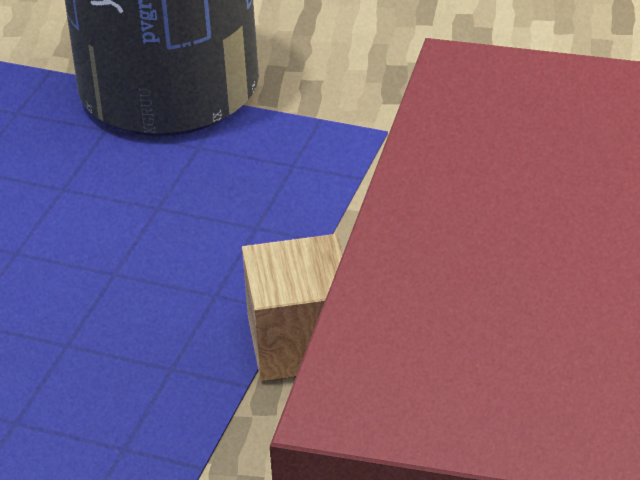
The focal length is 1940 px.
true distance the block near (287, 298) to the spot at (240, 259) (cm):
7
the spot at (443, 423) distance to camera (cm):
52
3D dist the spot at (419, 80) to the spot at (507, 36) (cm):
20
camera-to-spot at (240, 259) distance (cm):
73
